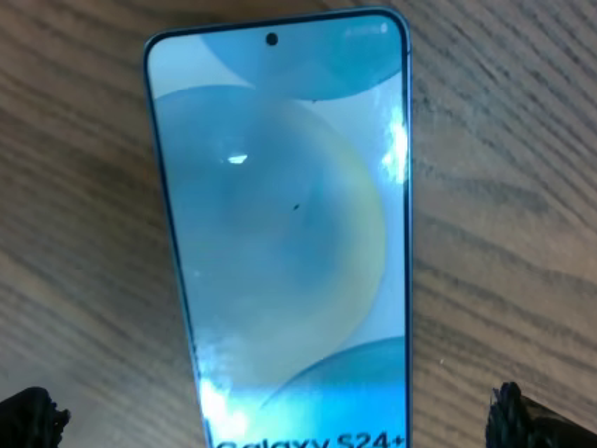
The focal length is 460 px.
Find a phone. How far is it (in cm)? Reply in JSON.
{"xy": [280, 91], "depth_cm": 13.0}
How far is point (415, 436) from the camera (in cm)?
17.8
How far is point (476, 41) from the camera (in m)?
0.135
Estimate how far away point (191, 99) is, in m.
0.131
